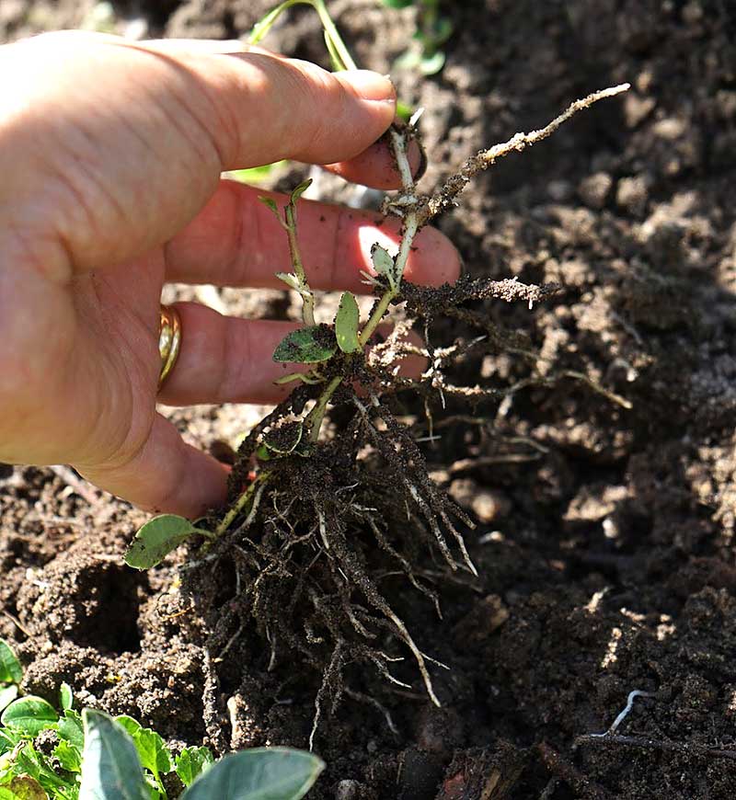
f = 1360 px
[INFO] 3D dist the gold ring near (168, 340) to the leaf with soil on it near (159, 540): 5.0 cm
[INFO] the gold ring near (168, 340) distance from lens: 31.5 cm
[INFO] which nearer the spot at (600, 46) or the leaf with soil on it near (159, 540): the leaf with soil on it near (159, 540)
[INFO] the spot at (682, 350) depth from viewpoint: 35.0 cm
